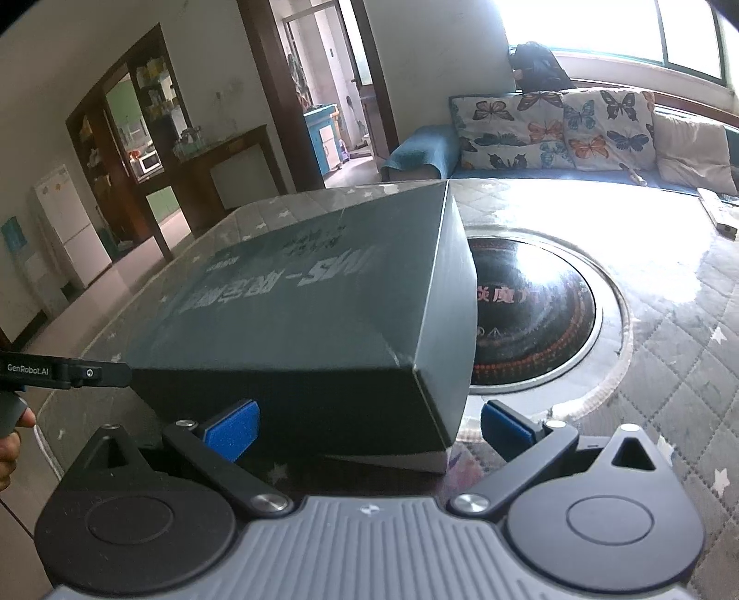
Determine whether the round black cooktop @ (545, 314) is positioned at a distance of less than 0.5 m from the camera. Write 1 for yes and 0 for no.
1
what is distance of the spot at pixel (256, 292) to the camera
(Unit: m)
Roughly 0.23 m from the viewpoint.
What is the distance between the round black cooktop @ (545, 314) and the spot at pixel (328, 91), measured point to point (m)?
About 4.38 m.
The spot at pixel (349, 50) further away than the spot at pixel (355, 349)? Write 1 for yes and 0 for no.
1
Which is the closer of the two, the spot at pixel (148, 92) or the spot at pixel (328, 91)?
The spot at pixel (148, 92) is closer to the camera.
Need depth of the spot at pixel (210, 387) from the camera. (Unit: m)
Roughly 0.19 m.
Tell me the distance from the viewpoint to the spot at pixel (157, 125). (Unit: m)
About 2.43 m.
What's the length of the vector from the spot at pixel (157, 125) to the spot at pixel (256, 292) (m)?
Just about 3.44 m.
